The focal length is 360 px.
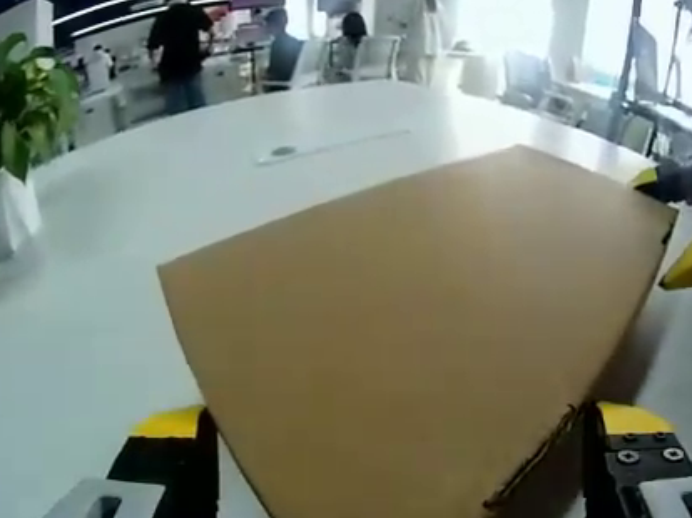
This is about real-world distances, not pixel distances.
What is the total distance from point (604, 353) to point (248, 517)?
17.3cm

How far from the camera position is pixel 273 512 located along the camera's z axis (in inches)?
2.56

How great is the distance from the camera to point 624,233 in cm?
15.4

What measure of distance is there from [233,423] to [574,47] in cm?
528.4

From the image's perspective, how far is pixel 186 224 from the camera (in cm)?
36.5

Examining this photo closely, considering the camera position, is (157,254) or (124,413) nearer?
(124,413)

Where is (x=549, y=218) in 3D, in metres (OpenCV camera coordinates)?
(0.110, -0.023, 0.169)

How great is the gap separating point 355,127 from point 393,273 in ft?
1.830

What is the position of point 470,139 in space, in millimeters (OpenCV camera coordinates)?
(218, -216, 579)

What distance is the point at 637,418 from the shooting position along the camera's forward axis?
2.76 inches

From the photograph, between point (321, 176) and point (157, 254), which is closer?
point (157, 254)

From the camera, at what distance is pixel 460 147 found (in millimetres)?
535

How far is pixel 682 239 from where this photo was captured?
301 mm

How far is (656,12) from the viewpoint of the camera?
2016 millimetres

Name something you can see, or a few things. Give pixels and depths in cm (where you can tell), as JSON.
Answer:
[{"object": "white pot", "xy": [0, 218]}, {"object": "white oval table", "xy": [55, 341]}, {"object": "flat brown cardboard shoe box", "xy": [432, 350], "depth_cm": 10.4}]

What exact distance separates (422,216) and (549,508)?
6.61 inches

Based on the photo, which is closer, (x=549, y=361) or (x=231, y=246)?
(x=549, y=361)

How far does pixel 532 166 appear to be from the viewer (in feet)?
0.754
